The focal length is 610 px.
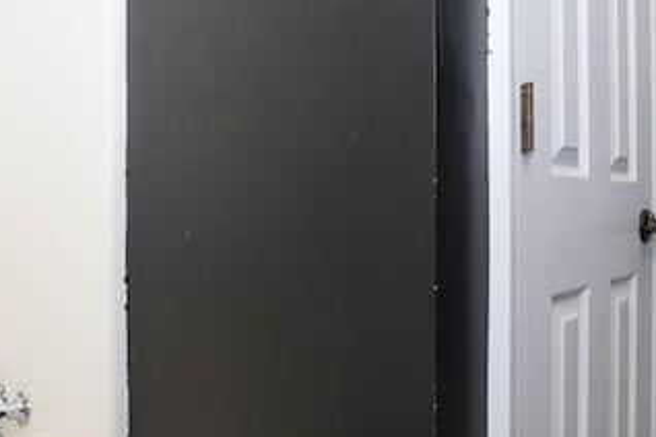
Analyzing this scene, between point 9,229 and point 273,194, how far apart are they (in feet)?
2.42

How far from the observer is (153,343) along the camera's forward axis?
3.40ft

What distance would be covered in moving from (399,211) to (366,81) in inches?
6.2

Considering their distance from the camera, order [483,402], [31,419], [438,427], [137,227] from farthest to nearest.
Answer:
[31,419]
[137,227]
[483,402]
[438,427]

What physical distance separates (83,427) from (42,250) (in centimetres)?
33

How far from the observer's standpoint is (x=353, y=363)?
0.72m

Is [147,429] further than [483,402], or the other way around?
[147,429]

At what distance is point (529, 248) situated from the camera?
0.84 meters

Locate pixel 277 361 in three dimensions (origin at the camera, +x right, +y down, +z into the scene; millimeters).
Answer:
(-62, 188, 820)

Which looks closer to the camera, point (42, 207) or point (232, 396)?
point (232, 396)

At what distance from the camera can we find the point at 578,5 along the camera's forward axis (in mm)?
969

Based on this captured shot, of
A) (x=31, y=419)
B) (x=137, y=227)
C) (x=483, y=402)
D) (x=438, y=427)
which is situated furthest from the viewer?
(x=31, y=419)

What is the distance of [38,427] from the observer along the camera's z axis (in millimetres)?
1233

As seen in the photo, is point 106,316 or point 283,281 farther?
point 106,316

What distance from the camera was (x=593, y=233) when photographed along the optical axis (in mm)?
1016

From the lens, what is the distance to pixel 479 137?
0.76m

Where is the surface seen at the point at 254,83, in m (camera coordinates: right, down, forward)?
(-0.09, -0.18, 0.84)

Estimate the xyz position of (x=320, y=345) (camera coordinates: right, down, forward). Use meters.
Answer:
(-0.01, 0.16, 0.76)

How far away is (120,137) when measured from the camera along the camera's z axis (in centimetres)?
107

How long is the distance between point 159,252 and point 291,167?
1.08 feet

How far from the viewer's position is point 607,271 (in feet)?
3.51

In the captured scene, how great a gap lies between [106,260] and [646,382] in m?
1.10

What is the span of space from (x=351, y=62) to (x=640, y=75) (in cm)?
79
